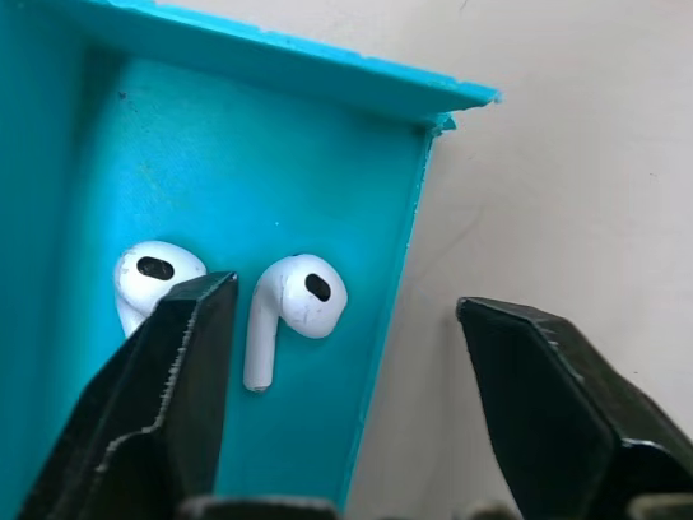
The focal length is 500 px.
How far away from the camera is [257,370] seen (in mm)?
104

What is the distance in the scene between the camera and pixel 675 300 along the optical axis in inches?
4.66

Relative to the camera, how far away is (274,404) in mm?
110

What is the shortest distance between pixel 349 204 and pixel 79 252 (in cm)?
5.9

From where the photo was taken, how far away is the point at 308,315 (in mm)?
98

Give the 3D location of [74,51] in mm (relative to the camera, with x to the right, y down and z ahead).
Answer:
(-51, -39, 92)

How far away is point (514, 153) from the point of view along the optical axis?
0.361 feet

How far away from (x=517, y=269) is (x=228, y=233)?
0.063m

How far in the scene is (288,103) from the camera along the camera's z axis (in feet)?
0.346

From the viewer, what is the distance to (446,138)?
4.24 inches

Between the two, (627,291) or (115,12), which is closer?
(115,12)

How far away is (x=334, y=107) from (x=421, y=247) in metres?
0.035

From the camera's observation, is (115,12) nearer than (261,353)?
Yes

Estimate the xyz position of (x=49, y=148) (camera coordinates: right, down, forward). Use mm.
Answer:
(-56, -21, 92)

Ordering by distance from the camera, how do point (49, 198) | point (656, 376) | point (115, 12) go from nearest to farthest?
point (115, 12) < point (49, 198) < point (656, 376)

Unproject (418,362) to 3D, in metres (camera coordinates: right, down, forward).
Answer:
(0.016, 0.022, 0.110)

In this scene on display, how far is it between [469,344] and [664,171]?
59 millimetres

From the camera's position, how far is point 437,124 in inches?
4.03

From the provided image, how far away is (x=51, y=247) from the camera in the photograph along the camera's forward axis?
0.099 meters

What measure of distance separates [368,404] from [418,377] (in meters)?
0.012

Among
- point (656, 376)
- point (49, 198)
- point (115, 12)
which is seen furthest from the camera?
point (656, 376)

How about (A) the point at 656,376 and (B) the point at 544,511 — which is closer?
(B) the point at 544,511

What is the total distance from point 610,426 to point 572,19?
0.087 meters
